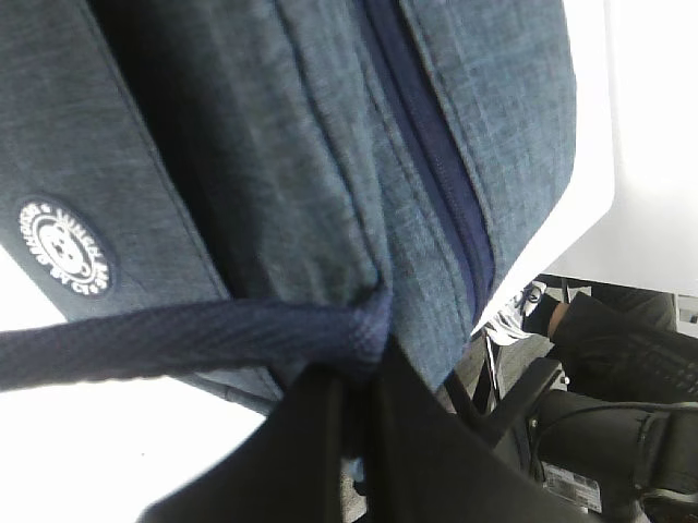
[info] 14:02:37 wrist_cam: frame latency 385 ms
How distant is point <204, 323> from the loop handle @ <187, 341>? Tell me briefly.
Straight line: 0.4 cm.
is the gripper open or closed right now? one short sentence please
it looks closed, pinched on a navy strap.
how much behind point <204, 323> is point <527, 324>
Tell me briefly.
Around 101.7 cm, I think.
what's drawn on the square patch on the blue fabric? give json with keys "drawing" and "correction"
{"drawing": "a cartoon animal face with lettering around it", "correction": "the patch is round, not square"}
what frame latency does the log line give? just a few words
385 ms
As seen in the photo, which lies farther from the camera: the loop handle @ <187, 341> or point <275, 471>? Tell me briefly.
The loop handle @ <187, 341> sits farther back.
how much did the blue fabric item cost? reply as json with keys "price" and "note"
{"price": null, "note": "can't tell the price from the photo"}
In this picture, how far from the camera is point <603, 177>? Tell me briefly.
Approximately 65.4 cm.
